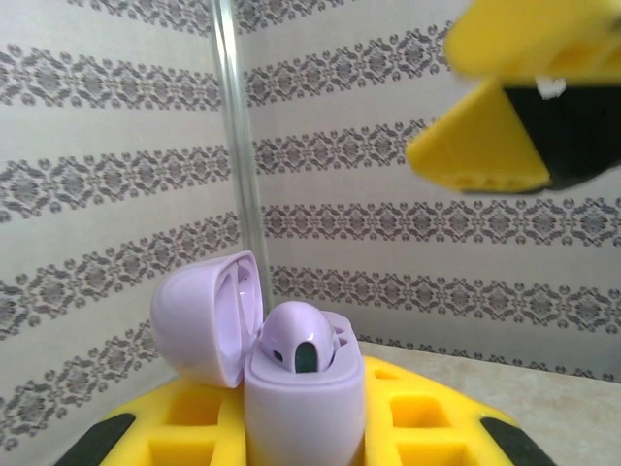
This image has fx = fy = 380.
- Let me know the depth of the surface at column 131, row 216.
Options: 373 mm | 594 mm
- 594 mm
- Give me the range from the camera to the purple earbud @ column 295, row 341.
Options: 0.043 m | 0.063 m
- 0.063 m
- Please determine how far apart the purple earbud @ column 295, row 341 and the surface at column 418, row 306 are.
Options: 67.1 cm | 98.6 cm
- 67.1 cm
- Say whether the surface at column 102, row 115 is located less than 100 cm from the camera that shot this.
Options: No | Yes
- Yes
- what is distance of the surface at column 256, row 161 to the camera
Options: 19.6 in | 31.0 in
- 31.0 in
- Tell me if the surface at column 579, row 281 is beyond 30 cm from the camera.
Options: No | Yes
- Yes
